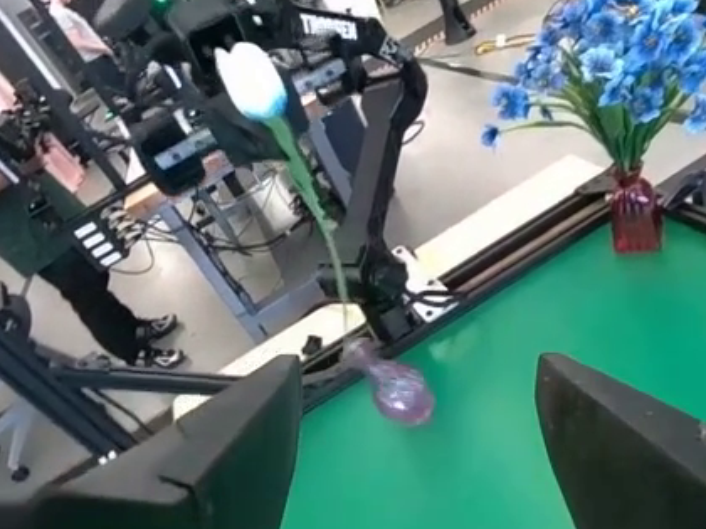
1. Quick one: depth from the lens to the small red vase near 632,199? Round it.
63 centimetres.
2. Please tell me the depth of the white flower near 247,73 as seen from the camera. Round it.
36 centimetres.
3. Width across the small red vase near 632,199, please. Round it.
5 centimetres.
